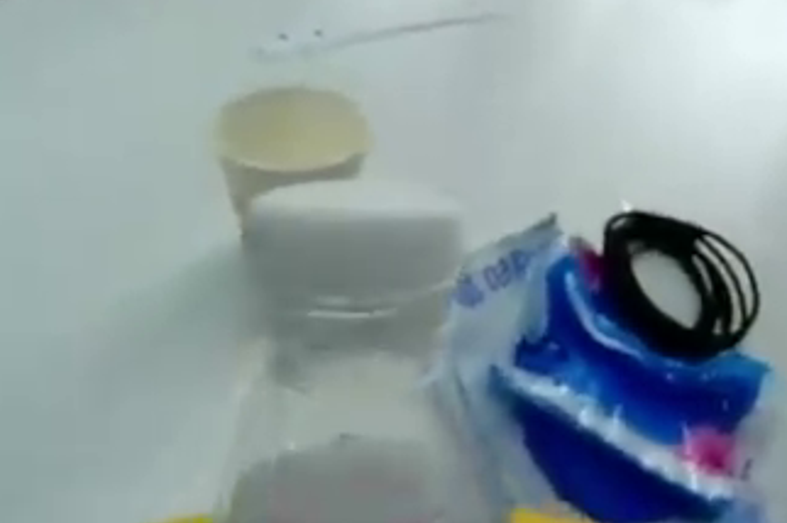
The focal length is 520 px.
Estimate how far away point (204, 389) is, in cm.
22.7
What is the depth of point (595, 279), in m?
0.25
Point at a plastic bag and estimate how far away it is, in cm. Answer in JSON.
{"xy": [617, 426], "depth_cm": 19.6}
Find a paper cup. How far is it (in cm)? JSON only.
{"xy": [294, 155], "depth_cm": 21.6}
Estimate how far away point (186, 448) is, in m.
0.21
